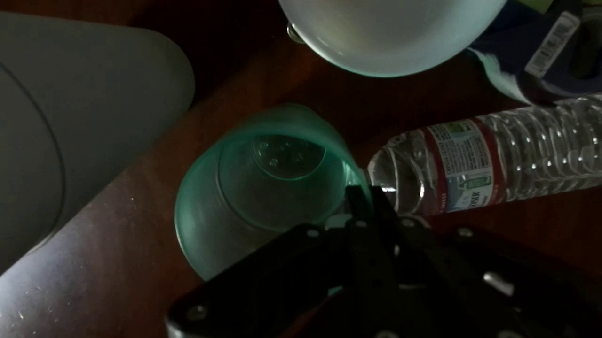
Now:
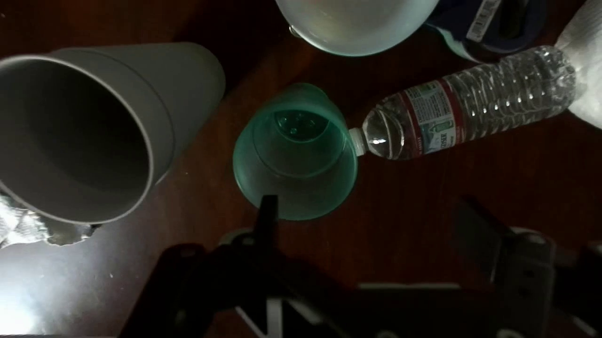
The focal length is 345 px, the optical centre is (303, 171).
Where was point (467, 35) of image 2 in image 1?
[526, 67]
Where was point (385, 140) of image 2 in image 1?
[394, 189]
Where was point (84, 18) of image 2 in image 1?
out of view
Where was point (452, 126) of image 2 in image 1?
[489, 184]
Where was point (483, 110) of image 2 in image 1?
[531, 166]
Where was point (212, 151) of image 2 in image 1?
[169, 174]
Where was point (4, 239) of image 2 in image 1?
out of view
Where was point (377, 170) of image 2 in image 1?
hidden
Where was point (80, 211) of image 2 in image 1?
out of view
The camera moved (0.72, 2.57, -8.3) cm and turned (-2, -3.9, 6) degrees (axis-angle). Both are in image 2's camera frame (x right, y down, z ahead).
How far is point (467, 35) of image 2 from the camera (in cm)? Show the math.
Same point in image 1: (526, 67)
Lens distortion: small
Corrected for the turn = (526, 67) rotated by (2, 3.9, -6) degrees = (550, 23)
Shift in x = 550 - 467 = 83 px
Pixels from centre = 550 - 303 = 247 px
Depth = (focal length × move right - pixels from centre × move ahead) / shift = (345 × 0.72 - 247 × (-8.3)) / 83 = (248.4 - (-2050.1)) / 83 = 2298.5 / 83 = 27.7 cm
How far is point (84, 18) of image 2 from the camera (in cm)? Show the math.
Same point in image 1: out of view, so can't triangulate
Depth ≈ 33.1 cm
